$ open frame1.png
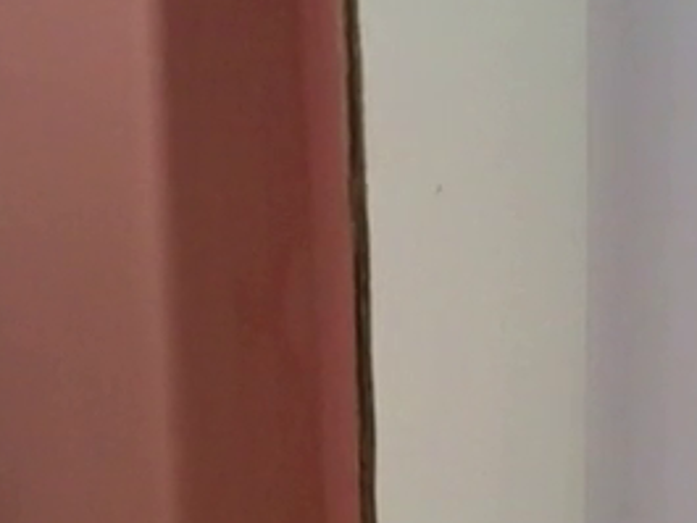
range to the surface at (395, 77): 13.4 inches
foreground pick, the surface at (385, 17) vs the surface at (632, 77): the surface at (385, 17)
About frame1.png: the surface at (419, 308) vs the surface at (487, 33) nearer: the surface at (419, 308)
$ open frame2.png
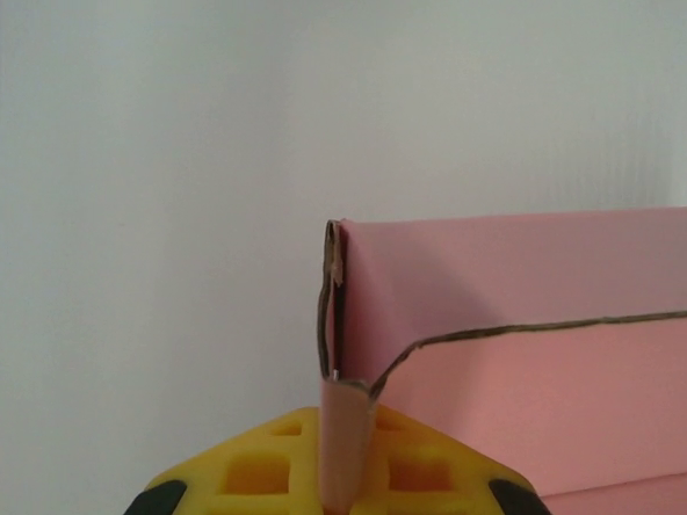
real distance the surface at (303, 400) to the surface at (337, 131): 6.4 inches
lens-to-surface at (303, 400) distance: 10.7 inches
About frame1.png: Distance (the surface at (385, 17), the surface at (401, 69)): 0.7 inches
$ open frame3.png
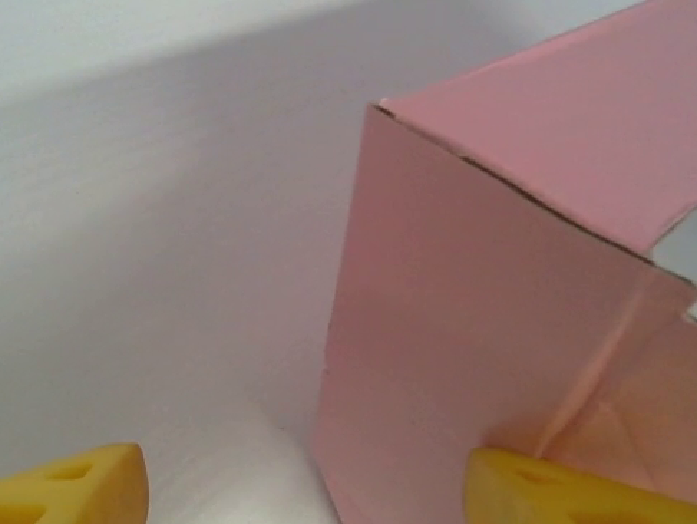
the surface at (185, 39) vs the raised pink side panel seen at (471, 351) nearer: the raised pink side panel seen at (471, 351)
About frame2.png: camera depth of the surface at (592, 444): 4.1 inches
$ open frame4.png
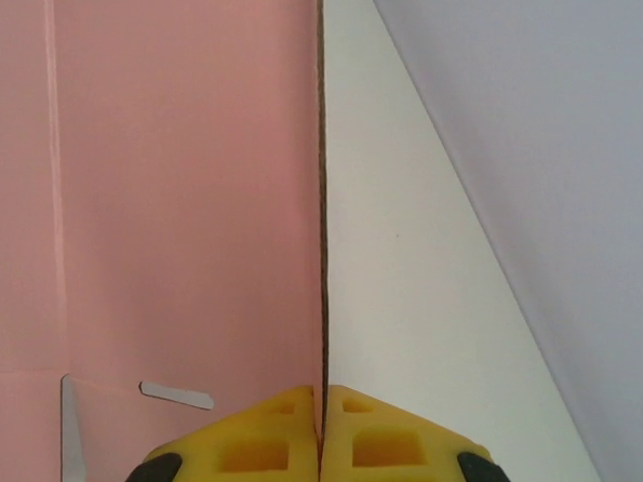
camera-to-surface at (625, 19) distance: 16.4 inches
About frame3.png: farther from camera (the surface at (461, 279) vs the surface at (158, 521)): the surface at (158, 521)
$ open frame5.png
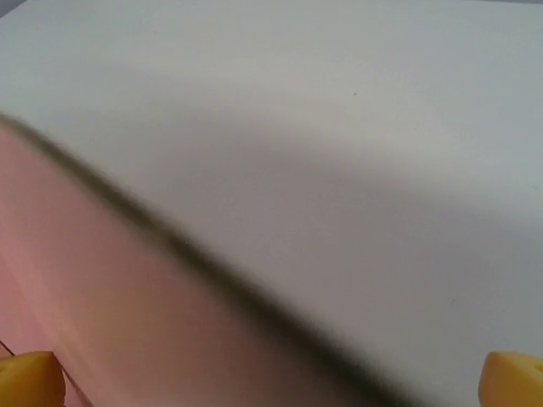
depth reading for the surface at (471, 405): 8.1 inches
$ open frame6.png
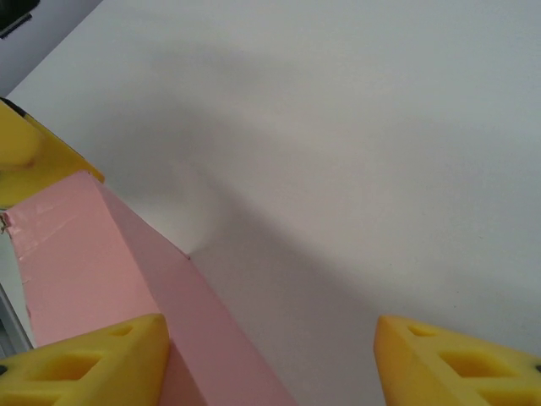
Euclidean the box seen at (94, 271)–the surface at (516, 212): 7.8 inches
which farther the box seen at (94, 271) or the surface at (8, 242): the surface at (8, 242)
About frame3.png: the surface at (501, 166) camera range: 2.7 inches
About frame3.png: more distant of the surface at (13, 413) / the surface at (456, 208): the surface at (13, 413)
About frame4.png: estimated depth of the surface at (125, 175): 6.7 inches
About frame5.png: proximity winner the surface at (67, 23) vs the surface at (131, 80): the surface at (131, 80)
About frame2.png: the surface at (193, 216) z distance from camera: 12.2 inches
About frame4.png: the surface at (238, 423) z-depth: 2.9 inches
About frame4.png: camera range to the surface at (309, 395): 3.3 inches
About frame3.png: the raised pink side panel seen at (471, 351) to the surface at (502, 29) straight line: 10.1 inches
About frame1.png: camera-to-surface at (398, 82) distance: 13.5 inches
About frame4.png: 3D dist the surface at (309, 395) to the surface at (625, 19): 20.2 inches
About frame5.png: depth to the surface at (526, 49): 14.2 inches
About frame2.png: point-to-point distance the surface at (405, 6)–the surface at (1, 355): 16.5 inches
